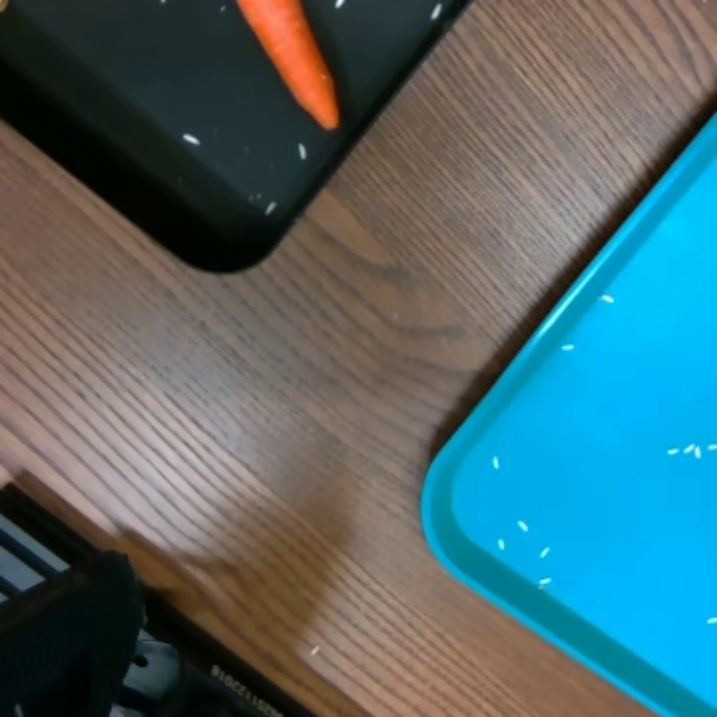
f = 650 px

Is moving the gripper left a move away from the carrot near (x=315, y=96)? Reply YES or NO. NO
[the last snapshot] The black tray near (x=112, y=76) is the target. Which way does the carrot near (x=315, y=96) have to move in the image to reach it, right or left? left
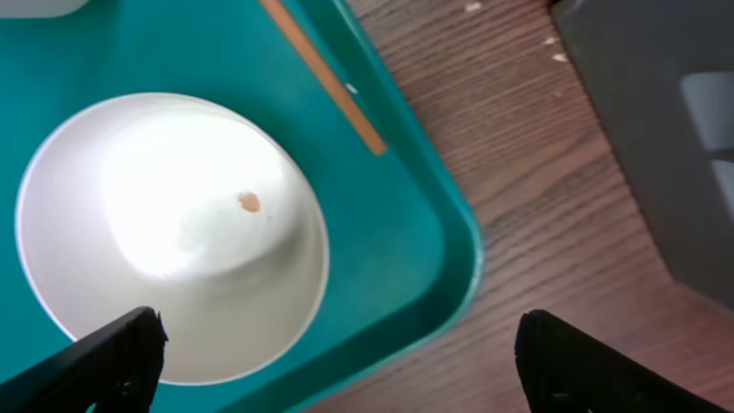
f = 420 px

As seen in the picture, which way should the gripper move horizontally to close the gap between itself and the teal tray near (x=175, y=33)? left
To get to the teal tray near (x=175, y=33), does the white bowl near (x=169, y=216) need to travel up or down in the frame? up
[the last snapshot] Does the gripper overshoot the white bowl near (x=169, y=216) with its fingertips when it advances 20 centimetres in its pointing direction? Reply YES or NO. YES
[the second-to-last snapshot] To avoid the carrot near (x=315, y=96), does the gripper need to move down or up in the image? down
